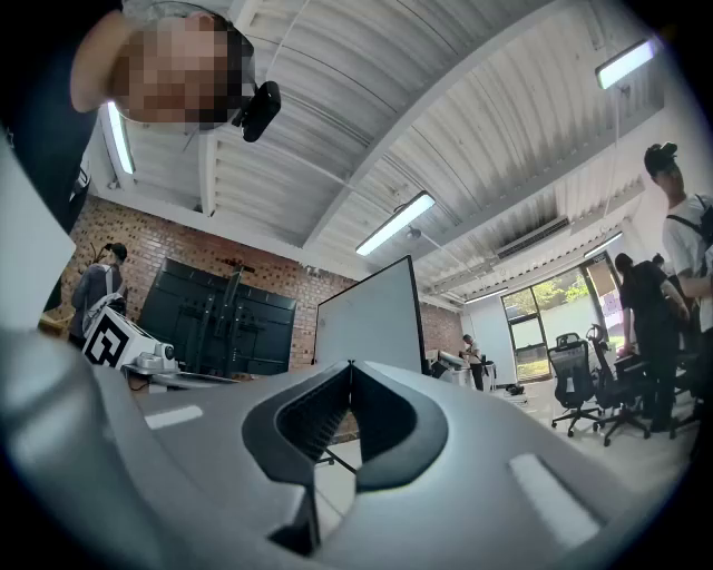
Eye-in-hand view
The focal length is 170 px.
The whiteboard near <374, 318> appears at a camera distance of 0.97 meters.
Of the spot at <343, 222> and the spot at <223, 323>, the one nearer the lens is the spot at <223, 323>.
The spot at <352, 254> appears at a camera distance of 2.73 meters.
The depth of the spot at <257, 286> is 1.76 meters.
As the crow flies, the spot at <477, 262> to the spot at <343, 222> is 2.66 meters.
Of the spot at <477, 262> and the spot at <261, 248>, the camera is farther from the spot at <477, 262>.
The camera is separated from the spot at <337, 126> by 1.08 meters.
